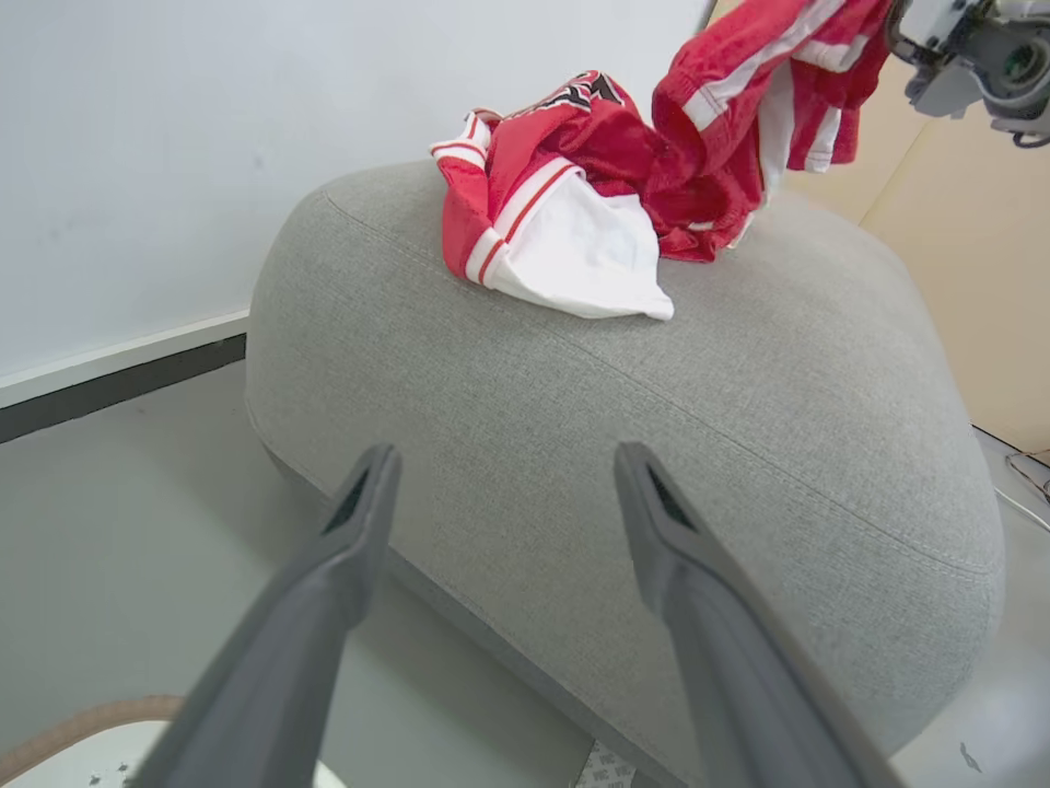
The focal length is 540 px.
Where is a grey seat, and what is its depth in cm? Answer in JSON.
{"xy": [786, 397], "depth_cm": 31.0}
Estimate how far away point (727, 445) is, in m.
0.295
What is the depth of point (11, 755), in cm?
22.6
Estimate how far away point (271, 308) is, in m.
0.405
